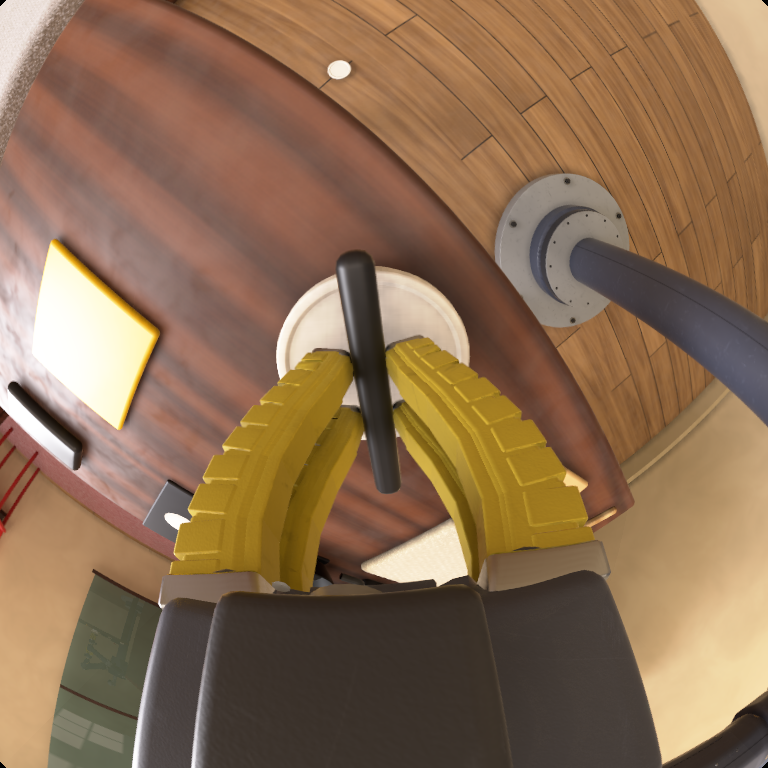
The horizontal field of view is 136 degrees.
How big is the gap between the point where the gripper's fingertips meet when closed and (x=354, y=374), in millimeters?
15

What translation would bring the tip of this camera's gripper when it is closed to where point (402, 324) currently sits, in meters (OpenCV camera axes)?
(0.014, -0.032, 0.013)

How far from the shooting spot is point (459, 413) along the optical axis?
9.2 cm

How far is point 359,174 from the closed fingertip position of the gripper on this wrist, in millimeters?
116

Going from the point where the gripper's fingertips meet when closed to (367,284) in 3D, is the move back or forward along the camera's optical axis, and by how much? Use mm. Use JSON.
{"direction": "back", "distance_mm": 32}

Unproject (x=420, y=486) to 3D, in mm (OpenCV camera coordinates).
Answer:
(34, 95, 289)

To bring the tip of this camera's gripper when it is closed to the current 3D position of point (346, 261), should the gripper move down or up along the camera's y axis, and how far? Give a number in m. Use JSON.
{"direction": "up", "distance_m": 0.046}

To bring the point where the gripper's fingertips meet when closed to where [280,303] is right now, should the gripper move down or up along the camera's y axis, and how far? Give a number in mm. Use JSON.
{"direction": "up", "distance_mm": 52}

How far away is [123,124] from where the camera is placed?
10.8 cm

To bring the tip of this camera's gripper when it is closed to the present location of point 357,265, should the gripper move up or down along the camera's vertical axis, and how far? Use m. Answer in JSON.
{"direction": "up", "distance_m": 0.045}

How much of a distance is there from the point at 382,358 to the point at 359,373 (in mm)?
11

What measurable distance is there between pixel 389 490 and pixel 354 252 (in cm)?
12.2

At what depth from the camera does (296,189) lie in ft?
0.497

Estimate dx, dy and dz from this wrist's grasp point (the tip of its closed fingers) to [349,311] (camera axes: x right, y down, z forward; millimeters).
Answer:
(-8, -30, -27)

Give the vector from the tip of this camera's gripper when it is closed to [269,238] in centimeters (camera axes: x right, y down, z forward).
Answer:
(-6.1, -8.6, 1.9)

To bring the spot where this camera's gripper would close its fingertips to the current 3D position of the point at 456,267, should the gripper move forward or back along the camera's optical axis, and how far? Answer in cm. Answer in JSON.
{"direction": "forward", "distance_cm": 3.5}

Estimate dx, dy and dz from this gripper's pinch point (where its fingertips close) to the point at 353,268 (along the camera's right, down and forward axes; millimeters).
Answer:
(-6, -44, -36)

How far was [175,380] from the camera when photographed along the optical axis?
21.4 cm

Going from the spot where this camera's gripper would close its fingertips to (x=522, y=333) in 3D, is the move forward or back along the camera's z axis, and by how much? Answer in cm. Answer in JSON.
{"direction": "forward", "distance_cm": 6.1}
